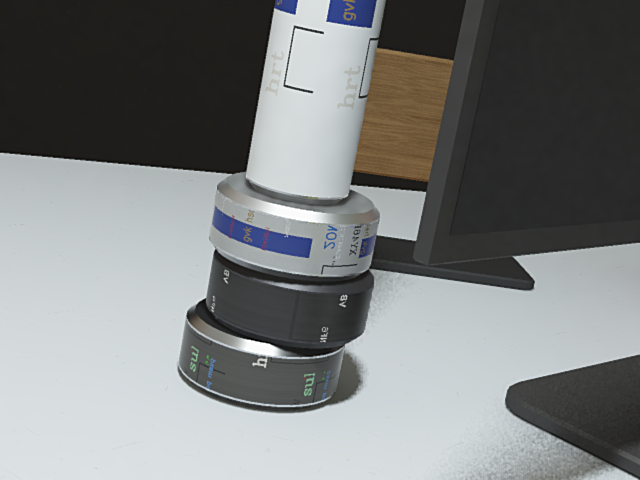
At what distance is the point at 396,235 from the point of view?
1031 mm

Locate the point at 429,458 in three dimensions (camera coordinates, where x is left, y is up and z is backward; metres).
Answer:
(-0.053, -0.106, -0.612)

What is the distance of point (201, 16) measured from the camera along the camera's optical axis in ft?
12.19

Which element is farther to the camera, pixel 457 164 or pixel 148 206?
pixel 148 206

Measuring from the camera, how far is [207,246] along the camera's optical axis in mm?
899

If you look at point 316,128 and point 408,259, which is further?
point 408,259

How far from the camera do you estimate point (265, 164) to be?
61.7 cm

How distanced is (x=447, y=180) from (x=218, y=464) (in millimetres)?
183

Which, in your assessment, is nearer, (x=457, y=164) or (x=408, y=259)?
(x=457, y=164)

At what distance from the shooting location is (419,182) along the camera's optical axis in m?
3.98

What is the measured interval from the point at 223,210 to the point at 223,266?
0.03m

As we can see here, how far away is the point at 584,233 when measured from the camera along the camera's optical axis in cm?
54.4

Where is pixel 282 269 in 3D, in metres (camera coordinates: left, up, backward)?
(0.018, -0.014, -0.610)

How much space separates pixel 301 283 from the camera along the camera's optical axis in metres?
0.62

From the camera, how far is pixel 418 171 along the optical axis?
7.299ft

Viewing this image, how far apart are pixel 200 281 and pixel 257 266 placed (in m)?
0.21

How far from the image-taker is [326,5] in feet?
1.94

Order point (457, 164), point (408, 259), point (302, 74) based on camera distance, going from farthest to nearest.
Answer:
point (408, 259) > point (302, 74) > point (457, 164)

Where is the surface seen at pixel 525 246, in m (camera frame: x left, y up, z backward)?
(-0.084, -0.003, -0.515)

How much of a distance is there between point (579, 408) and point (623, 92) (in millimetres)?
222

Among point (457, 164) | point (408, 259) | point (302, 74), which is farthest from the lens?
point (408, 259)

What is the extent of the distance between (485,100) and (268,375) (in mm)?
216

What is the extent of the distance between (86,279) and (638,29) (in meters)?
0.39
